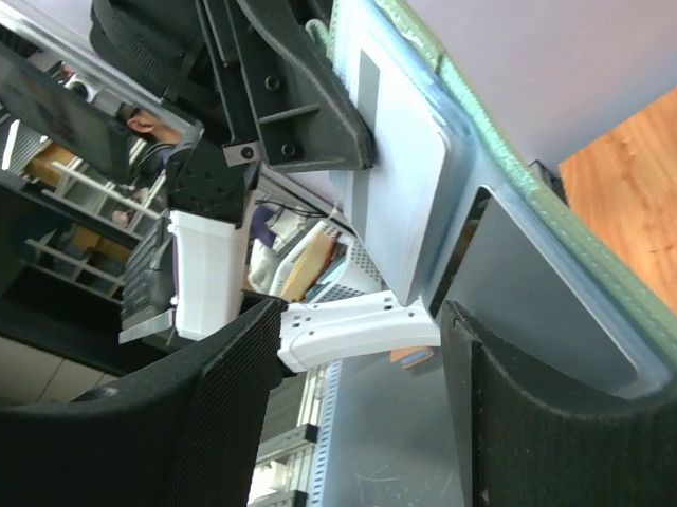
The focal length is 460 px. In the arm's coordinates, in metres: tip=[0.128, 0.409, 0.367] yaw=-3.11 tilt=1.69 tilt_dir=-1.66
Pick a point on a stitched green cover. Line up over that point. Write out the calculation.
Stitched green cover: pixel (655, 321)
Going straight down, the gripper lands: right of the image
Error right in the image ≈ 0.074 m (as if seen from straight overhead; perspective puts the point's pixel left of the landing spot)
Error up in the image ≈ -0.045 m
Image right, in the arm's axes = (cos(yaw), sin(yaw)) = (cos(-3.11), sin(-3.11)) = (-1.000, -0.032)
Image up, in the arm's axes = (-sin(yaw), cos(yaw)) = (0.032, -1.000)
Move = error right × image right + error up × image up = 0.074 × (-1.000, -0.032) + (-0.045) × (0.032, -1.000) = (-0.075, 0.043) m
New position = tip + move = (0.128, 0.409) + (-0.075, 0.043) = (0.053, 0.452) m
Length of the move = √((-0.075)² + 0.043²) = 0.086 m
Lined up before moving (within 0.02 m)? 0.086 ≥ 0.02, so no
